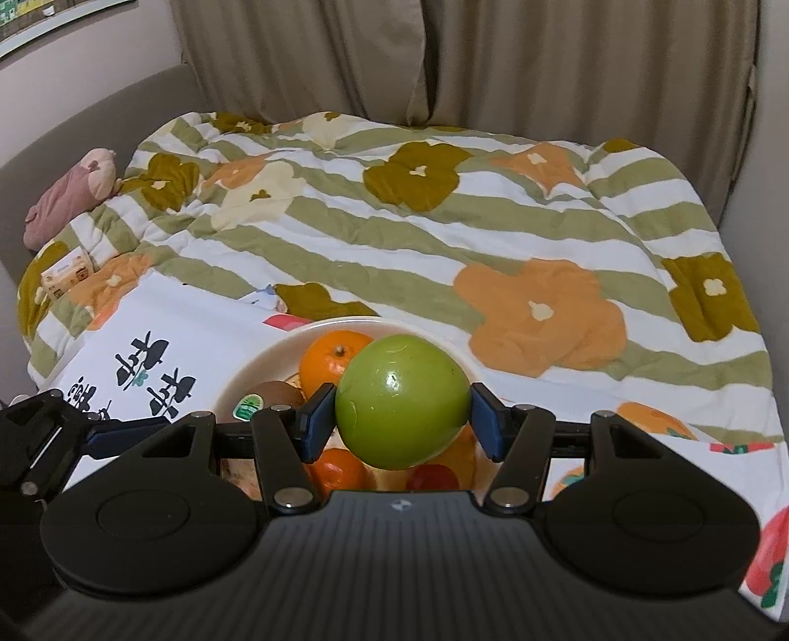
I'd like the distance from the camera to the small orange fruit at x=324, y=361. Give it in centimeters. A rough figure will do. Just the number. 23
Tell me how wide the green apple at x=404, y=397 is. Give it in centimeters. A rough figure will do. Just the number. 5
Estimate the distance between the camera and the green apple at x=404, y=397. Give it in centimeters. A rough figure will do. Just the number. 12
